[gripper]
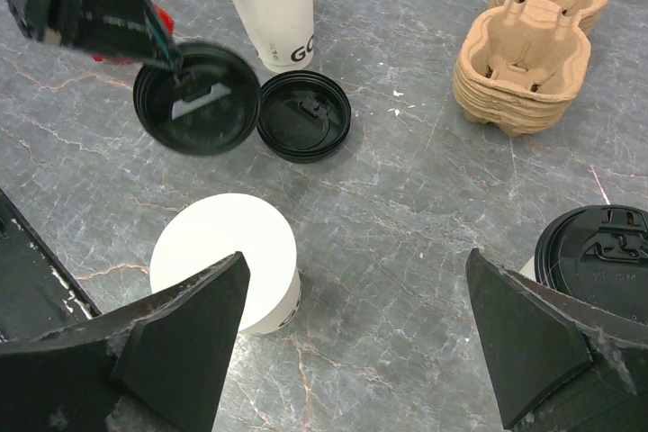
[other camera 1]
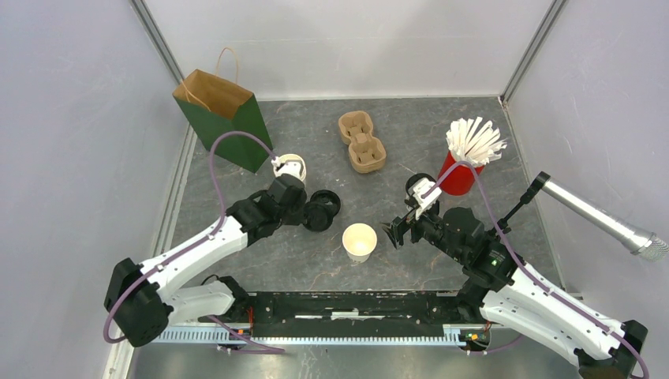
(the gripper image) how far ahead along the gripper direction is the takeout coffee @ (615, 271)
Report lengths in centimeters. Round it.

3cm

